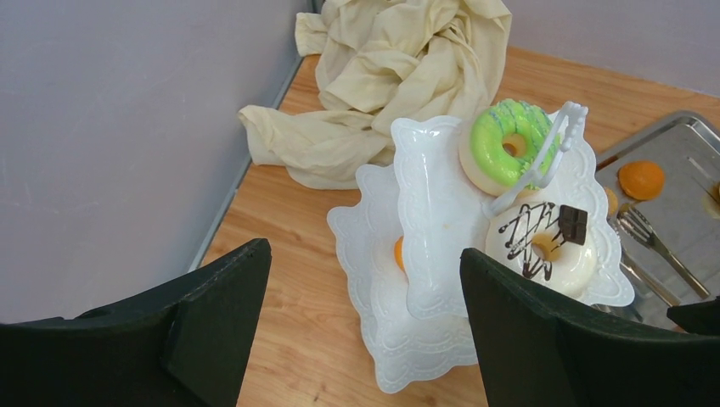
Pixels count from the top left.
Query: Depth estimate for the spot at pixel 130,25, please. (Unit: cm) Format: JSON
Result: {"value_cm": 33.8}
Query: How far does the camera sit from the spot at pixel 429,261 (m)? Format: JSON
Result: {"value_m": 0.239}
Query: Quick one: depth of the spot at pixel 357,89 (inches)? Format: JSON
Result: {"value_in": 21.0}
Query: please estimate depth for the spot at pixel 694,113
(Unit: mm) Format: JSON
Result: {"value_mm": 578}
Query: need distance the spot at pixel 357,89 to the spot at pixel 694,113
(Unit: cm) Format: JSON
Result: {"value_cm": 53.9}
